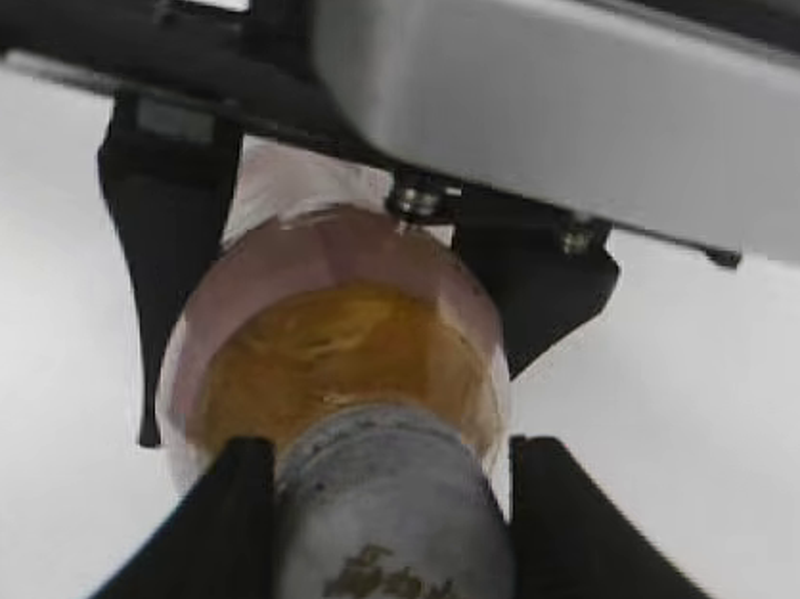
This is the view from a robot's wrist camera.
Relative to the camera, the light-grey cap at 391,573 sits at a depth of 10.6 cm.
